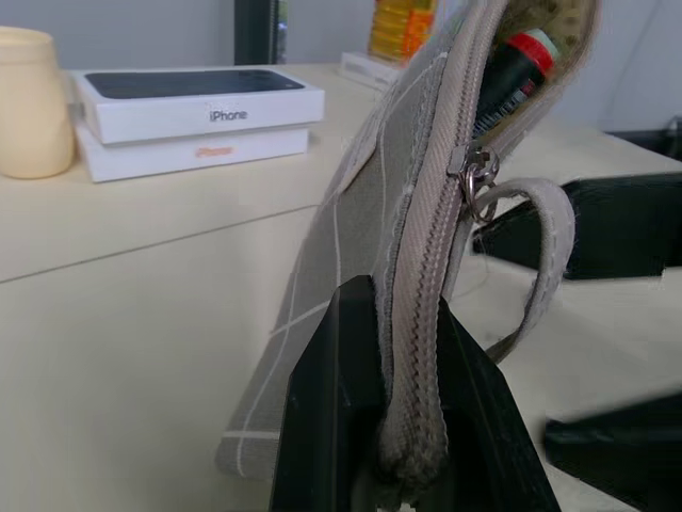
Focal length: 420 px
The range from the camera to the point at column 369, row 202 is 4.7 inches.
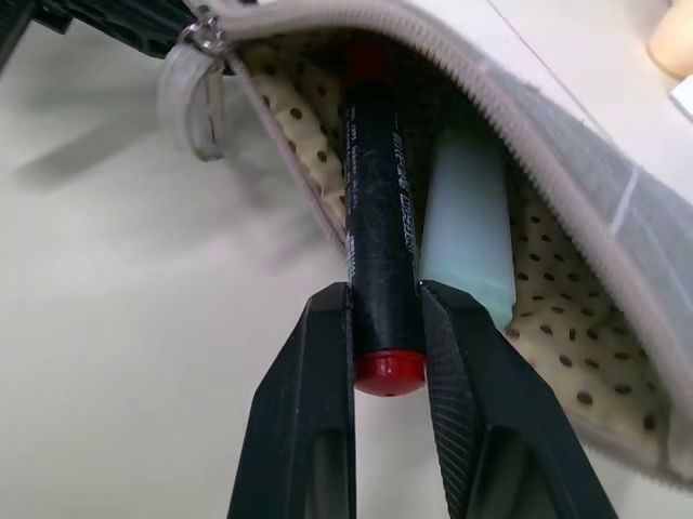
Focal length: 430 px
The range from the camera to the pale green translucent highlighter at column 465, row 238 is 4.8 inches.
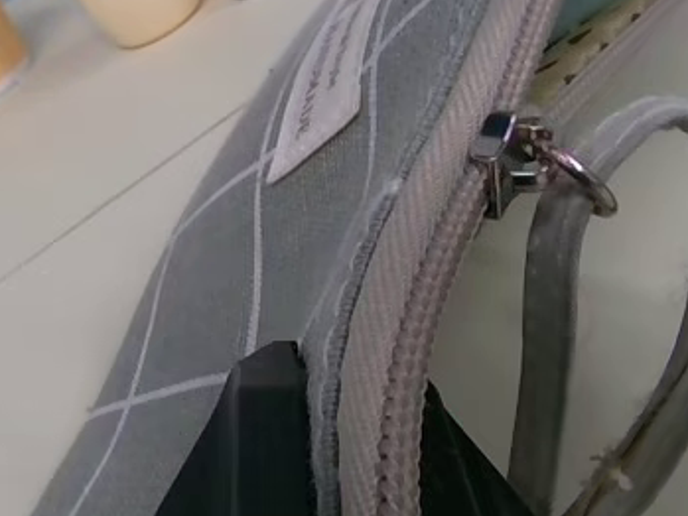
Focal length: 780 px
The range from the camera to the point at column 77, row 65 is 15.2 inches.
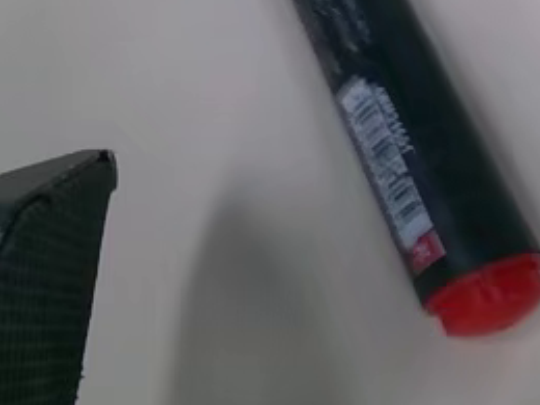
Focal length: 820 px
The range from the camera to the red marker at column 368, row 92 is 4.9 inches.
